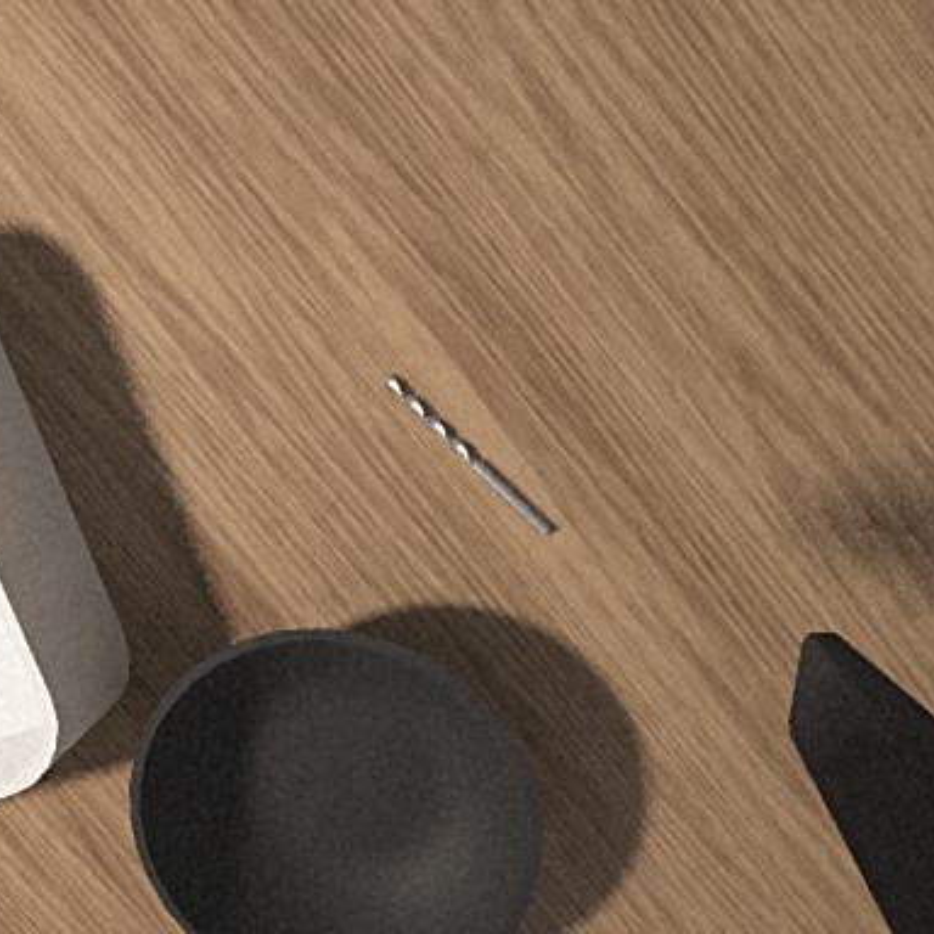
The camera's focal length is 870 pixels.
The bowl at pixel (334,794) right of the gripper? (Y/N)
N.
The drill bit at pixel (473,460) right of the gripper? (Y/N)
Y.
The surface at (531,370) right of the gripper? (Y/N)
Y.
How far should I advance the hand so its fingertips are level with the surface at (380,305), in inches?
5.4 in.
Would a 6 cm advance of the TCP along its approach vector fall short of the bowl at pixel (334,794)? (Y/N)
Y.
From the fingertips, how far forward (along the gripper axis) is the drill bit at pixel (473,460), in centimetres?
12.4 cm.
